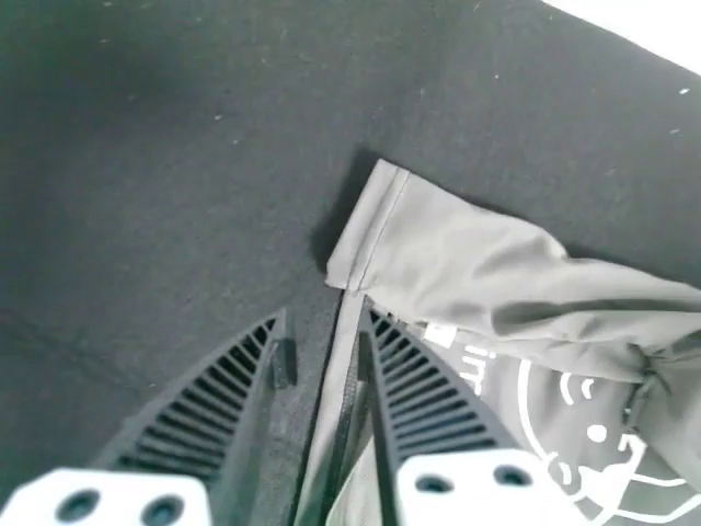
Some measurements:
Can you tell if the olive shirt at (493, 285) is more than 210 millimeters away from the camera? Answer: Yes.
How much is the distance from the olive shirt at (493, 285) to the spot at pixel (477, 236)? Tell me briefly. Answer: roughly 29 millimeters
Under 500 millimeters from the camera, the spot at pixel (44, 237)? Answer: Yes.
Not the pixel distance, the real one: how far is the spot at pixel (99, 496) from the spot at pixel (284, 132)? Tell me briefly. Answer: The distance is about 265 millimeters.
How far is the spot at pixel (145, 63) to the spot at pixel (321, 109)? Tell me briefly. Answer: Around 136 millimeters, point to point.
How far back from the lens is the spot at pixel (477, 236)? Tell me briefly. Answer: Maybe 277 millimeters.
